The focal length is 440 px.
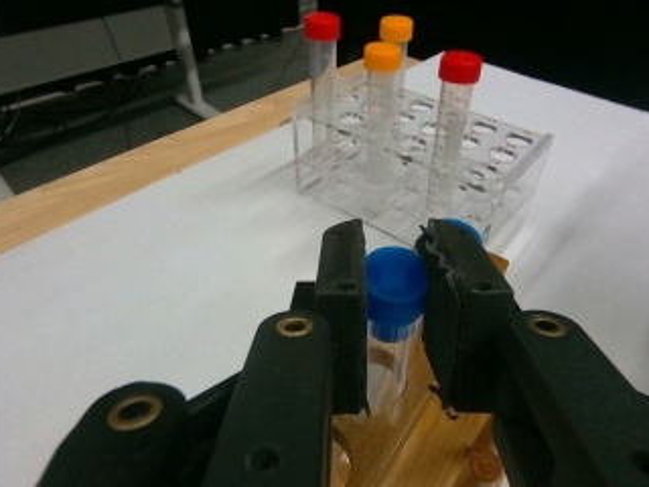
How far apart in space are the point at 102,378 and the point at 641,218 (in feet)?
1.232

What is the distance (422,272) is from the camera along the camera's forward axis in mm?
87

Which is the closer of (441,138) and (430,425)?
(430,425)

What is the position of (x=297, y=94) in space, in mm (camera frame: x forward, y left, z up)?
(530, 32, 179)

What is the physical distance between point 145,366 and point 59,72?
156.8cm

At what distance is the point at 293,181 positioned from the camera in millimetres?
359

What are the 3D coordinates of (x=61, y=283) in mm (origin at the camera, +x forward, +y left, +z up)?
(280, 161, -24)

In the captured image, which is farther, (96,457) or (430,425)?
(430,425)

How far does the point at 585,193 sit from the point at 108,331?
0.354m

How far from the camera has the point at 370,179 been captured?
292 mm

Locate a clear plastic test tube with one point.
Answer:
(394,305)

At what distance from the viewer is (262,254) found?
0.296 meters

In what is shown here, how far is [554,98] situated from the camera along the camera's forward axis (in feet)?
1.536

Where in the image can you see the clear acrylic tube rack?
[499, 165]

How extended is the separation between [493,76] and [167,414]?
55.7 centimetres

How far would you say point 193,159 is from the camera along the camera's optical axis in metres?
0.424

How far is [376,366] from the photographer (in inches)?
3.88

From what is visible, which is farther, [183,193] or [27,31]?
[27,31]

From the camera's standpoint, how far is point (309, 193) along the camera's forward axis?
33.9 centimetres
